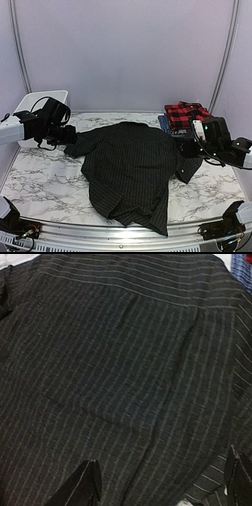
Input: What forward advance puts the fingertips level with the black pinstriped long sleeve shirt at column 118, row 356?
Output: Estimated 8.3 inches.
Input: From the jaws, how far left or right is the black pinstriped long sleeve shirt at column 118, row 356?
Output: 1.8 inches to the left.
